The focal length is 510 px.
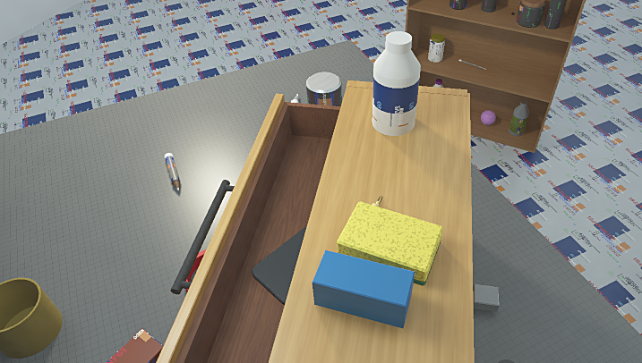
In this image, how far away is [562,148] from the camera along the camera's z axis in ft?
7.130

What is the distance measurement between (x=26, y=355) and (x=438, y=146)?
2.196 ft

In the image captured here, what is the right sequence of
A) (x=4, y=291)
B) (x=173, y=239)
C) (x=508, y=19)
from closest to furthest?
(x=4, y=291), (x=173, y=239), (x=508, y=19)

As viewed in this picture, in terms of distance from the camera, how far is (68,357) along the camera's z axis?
76.7 cm

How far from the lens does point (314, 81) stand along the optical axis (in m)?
1.046

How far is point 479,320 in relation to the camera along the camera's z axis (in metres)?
0.770

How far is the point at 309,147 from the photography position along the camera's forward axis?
76.9cm

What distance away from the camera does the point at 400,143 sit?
63.3 cm

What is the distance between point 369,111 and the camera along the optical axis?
0.683 meters

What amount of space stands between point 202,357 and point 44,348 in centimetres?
39.4

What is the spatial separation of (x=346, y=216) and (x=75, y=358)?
49.6 centimetres

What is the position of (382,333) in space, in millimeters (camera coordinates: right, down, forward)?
(56, 137, 455)

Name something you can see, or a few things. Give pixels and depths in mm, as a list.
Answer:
- sponge (391, 240): 495 mm
- block (485, 298): 774 mm
- marker (172, 170): 1015 mm

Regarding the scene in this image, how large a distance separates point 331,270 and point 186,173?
2.113 feet

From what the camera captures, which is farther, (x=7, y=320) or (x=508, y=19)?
(x=508, y=19)

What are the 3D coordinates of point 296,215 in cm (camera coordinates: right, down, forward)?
(-3.2, 4.5, 67.5)

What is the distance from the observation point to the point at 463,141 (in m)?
0.630
